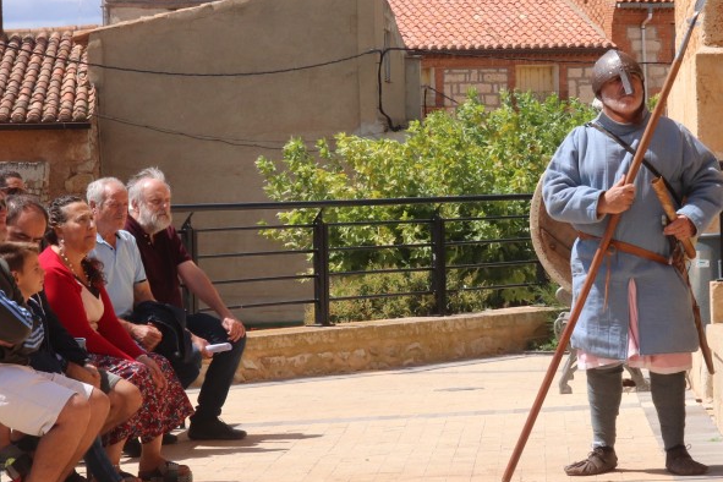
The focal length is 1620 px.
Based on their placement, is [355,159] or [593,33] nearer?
[355,159]

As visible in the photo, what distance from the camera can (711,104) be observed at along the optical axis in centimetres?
952

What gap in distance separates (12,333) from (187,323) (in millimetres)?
3247

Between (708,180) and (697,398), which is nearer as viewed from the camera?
(708,180)

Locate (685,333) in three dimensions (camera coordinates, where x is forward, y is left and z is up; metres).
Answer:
(7.25, -1.46, -0.42)

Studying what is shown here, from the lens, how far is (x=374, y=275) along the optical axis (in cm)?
1538

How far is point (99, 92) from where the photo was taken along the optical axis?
107 ft

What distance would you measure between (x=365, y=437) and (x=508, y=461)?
1.75m

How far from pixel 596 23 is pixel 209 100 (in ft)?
51.1

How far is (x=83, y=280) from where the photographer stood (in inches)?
316

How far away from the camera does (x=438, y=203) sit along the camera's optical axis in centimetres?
1492

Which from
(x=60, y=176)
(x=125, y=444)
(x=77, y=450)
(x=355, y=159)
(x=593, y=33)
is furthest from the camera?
(x=593, y=33)

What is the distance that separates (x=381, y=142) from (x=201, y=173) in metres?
16.0

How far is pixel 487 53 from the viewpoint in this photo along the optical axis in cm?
4181

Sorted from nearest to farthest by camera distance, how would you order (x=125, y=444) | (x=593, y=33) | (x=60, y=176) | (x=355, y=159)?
1. (x=125, y=444)
2. (x=355, y=159)
3. (x=60, y=176)
4. (x=593, y=33)

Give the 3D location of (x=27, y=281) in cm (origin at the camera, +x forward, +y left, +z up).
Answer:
(708, 143, -18)

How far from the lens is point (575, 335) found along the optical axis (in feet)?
24.3

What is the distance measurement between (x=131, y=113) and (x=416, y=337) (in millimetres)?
19560

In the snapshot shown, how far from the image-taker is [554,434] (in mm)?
9012

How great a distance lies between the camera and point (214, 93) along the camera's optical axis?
107 feet

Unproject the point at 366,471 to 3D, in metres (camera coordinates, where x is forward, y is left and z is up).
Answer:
(8.18, -0.03, -1.16)

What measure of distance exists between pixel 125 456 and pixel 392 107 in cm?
2470

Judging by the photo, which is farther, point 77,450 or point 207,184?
point 207,184
